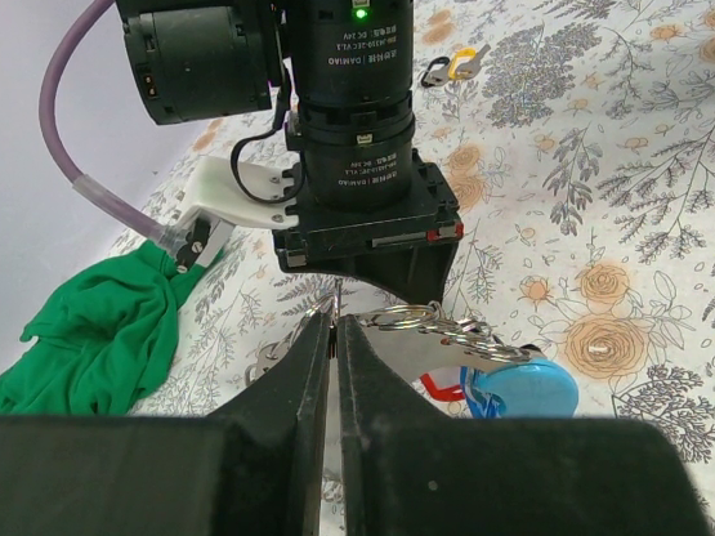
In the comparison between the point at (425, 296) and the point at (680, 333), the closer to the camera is the point at (680, 333).
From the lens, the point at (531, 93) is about 434 mm away.
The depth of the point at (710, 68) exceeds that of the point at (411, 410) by 277 mm.
